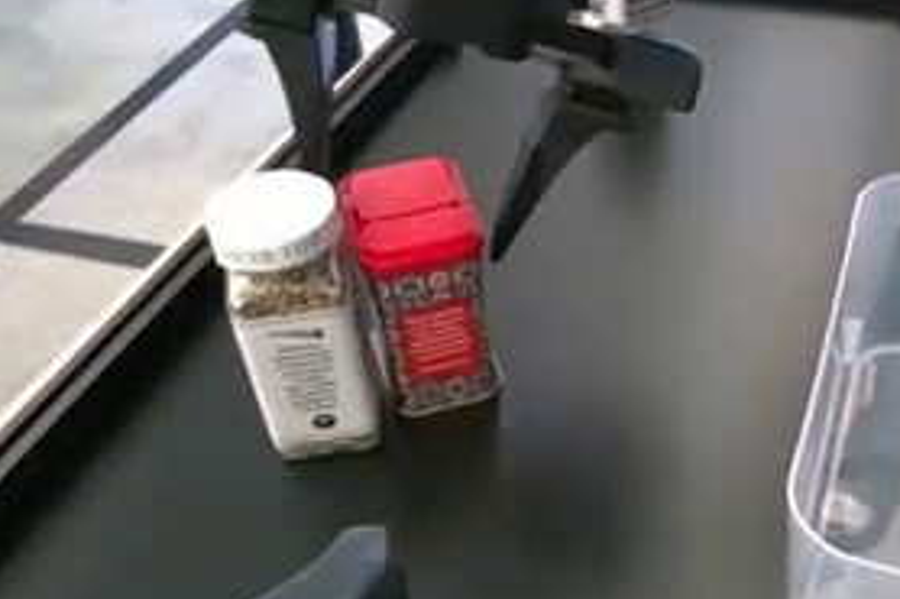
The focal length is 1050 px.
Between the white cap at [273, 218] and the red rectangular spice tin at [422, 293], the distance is 3 inches.
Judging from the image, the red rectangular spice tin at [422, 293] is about 4 inches long.
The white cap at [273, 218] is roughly 2 inches across.
